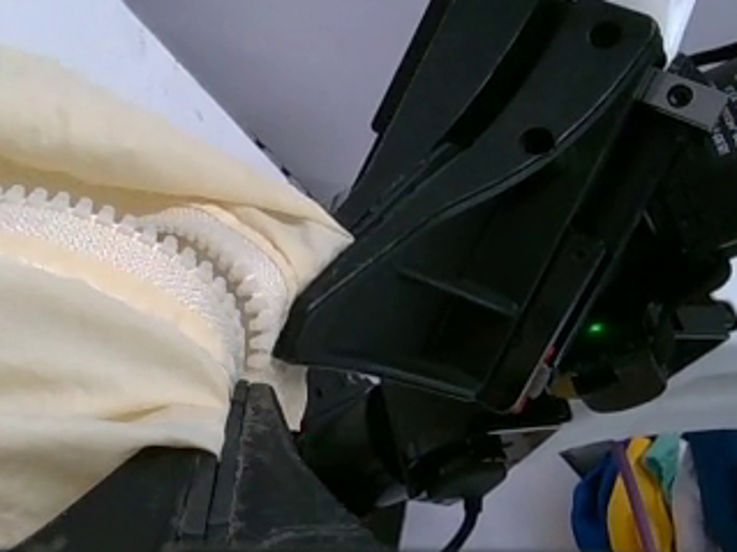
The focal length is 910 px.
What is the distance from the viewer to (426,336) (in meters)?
0.223

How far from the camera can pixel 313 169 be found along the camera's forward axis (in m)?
0.734

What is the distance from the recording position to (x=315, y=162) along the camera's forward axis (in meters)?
0.730

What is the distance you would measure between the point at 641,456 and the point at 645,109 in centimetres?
56.8

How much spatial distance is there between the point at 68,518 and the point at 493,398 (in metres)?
0.163

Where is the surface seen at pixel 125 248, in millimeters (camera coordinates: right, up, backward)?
(-38, 4, -138)

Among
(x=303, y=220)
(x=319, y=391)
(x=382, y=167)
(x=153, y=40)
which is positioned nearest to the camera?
(x=303, y=220)

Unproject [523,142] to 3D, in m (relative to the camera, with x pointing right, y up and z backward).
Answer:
(0.035, 0.031, -0.215)

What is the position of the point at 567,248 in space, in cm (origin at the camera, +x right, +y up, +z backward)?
(4.9, 0.7, -23.4)

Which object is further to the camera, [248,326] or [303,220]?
[303,220]

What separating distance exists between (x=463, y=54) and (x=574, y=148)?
0.117ft

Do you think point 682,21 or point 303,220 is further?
point 682,21

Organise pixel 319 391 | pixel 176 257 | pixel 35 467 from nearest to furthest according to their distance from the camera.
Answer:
1. pixel 35 467
2. pixel 176 257
3. pixel 319 391

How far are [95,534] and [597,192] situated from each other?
18.9 centimetres

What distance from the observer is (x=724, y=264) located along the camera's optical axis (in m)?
0.341

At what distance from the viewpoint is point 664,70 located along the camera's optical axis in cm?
24.0

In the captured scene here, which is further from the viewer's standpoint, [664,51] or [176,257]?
[664,51]

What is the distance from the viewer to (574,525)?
76.7 centimetres

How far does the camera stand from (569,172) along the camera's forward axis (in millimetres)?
227

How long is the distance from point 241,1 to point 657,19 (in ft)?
1.563

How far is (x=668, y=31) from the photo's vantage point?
24.2cm

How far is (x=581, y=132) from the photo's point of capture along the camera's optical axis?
0.216 m

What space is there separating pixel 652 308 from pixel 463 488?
5.59 inches
